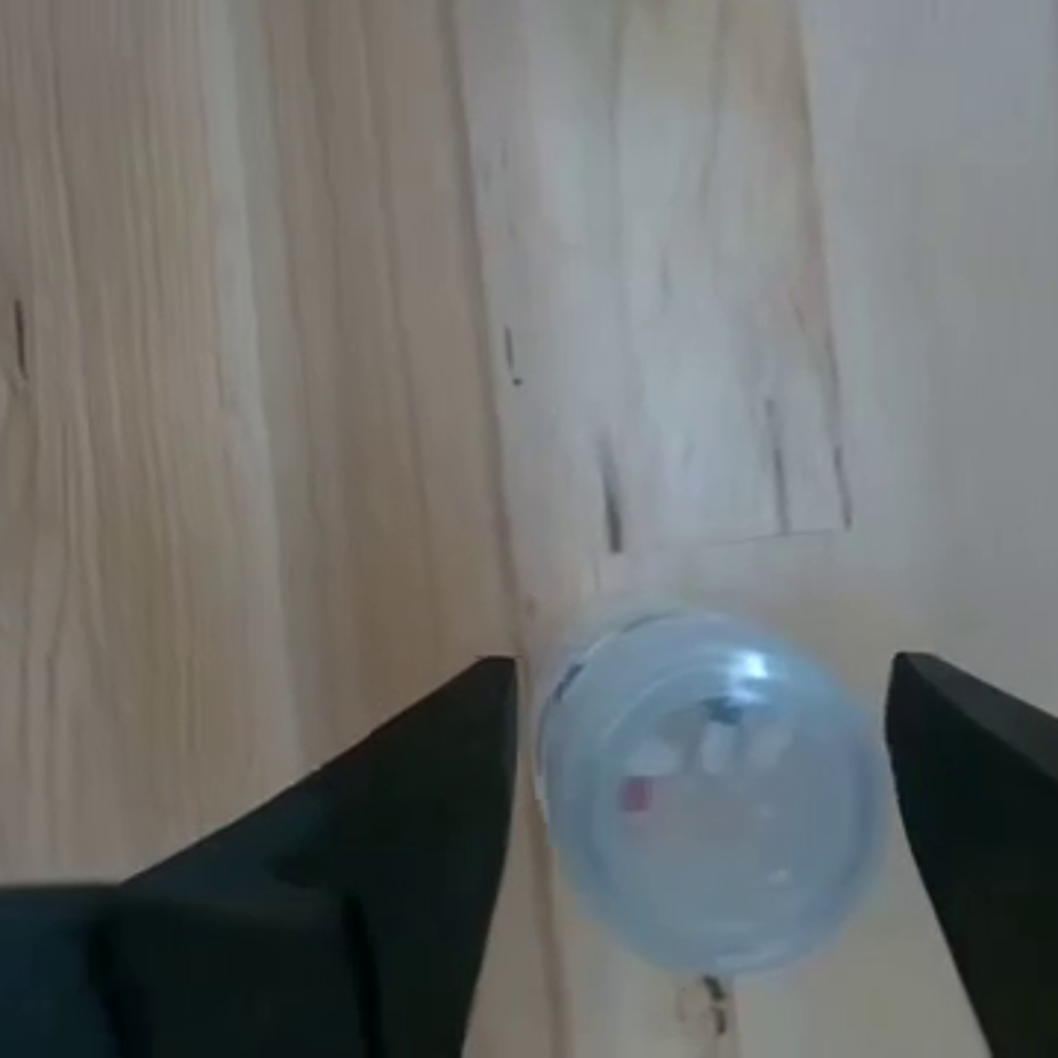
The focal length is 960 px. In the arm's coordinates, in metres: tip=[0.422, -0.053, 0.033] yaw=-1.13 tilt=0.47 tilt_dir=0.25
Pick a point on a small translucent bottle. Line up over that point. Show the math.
Small translucent bottle: pixel (715, 786)
Where the gripper would land: (707, 696)
Error right in the picture ≈ -0.003 m
Error up in the picture ≈ -0.006 m
Picture right, in the arm's axes = (cos(yaw), sin(yaw)) = (cos(-1.13), sin(-1.13)) = (0.427, -0.904)
Picture up, in the arm's axes = (-sin(yaw), cos(yaw)) = (0.904, 0.427)
Move = error right × picture right + error up × picture up = -0.003 × (0.427, -0.904) + (-0.006) × (0.904, 0.427) = (-0.007, 0.000) m
New position = tip + move = (0.422, -0.053) + (-0.007, 0.000) = (0.415, -0.053) m
Distance to move = √((-0.007)² + 0.000²) = 0.007 m
Lined up before moving (within 0.02 m)? 0.007 < 0.02, so yes
